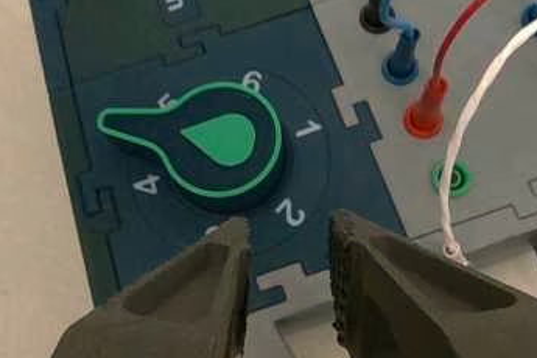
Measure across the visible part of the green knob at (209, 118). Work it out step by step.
Real size ≈ 3.8 cm
Opposite edges: (170, 173), (236, 83)
Size in the image = √((236 - 170)² + (173 - 83)²) = 112 px
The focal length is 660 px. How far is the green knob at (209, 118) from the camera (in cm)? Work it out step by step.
Depth = focal length × real size / size in the image = 660 × 3.8 / 112 = 22.4 cm
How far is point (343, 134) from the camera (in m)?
0.237
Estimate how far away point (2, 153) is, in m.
0.346
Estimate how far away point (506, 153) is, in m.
0.228
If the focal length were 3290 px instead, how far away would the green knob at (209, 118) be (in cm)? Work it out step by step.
Depth = focal length × real size / size in the image = 3290 × 3.8 / 112 = 111.6 cm
